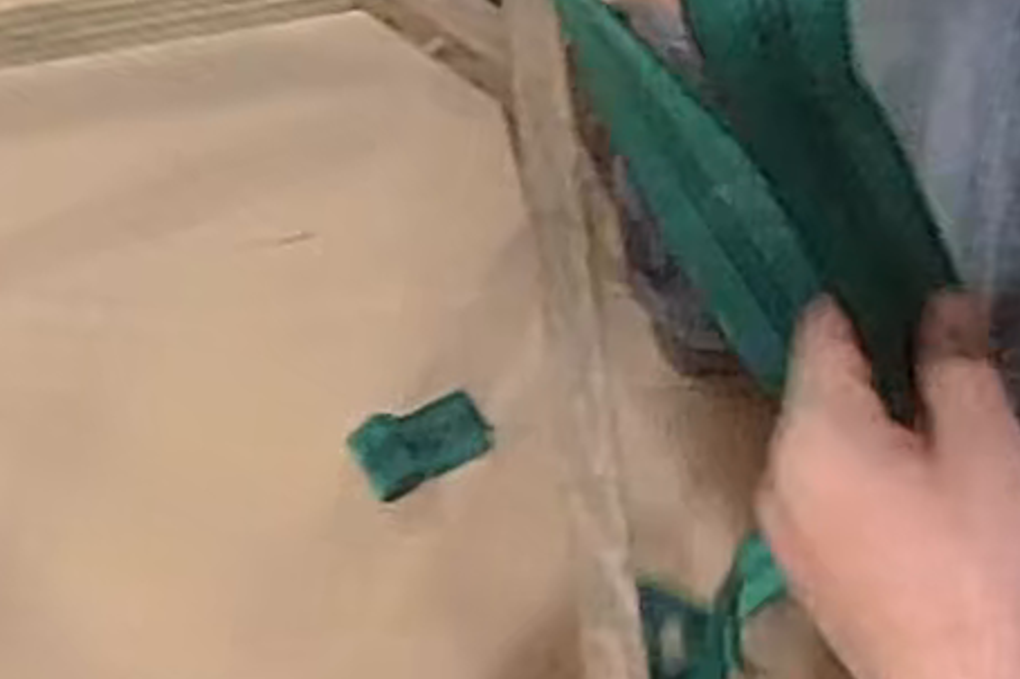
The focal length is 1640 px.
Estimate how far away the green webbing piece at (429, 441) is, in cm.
108.9
